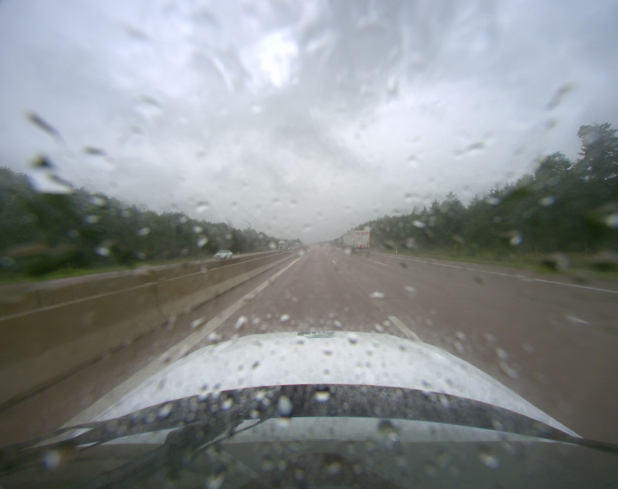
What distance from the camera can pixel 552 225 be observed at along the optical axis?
2344 cm

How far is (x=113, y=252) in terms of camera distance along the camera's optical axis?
45.0 meters

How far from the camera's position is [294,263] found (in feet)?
65.1

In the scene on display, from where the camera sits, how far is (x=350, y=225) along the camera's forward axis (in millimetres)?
37110

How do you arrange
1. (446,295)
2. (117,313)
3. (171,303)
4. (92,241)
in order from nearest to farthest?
1. (117,313)
2. (171,303)
3. (446,295)
4. (92,241)

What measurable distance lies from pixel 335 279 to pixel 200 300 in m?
5.64

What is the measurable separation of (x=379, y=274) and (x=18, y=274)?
47.2 metres

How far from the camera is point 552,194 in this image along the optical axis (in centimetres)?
2295

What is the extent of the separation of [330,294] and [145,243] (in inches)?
2382

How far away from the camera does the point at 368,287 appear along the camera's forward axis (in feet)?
26.4

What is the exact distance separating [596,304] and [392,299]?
183 inches

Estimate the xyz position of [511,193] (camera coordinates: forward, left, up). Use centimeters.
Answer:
(2620, -2248, 557)

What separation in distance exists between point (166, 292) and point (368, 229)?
34815mm

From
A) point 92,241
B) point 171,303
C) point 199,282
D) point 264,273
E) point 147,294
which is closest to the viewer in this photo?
point 147,294

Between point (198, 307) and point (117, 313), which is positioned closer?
point (117, 313)

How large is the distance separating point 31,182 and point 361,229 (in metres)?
61.3

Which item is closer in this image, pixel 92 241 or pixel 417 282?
pixel 417 282

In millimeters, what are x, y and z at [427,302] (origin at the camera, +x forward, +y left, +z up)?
(5873, -2904, -1483)

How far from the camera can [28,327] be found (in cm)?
256

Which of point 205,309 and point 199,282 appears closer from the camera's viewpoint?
point 205,309

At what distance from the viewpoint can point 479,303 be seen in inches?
224

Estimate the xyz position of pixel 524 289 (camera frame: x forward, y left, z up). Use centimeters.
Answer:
(742, -678, -145)

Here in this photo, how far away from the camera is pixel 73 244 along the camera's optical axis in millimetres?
39584
